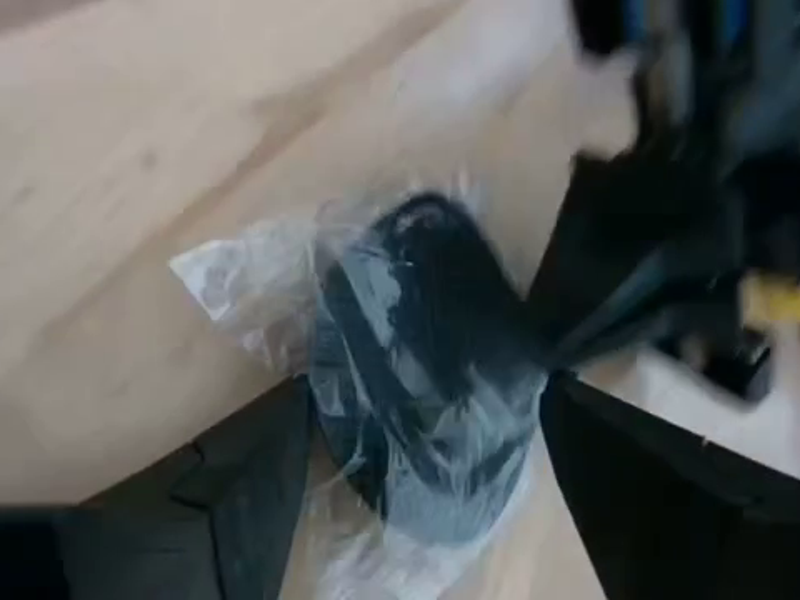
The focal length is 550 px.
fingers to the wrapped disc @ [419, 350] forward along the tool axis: 2 centimeters.
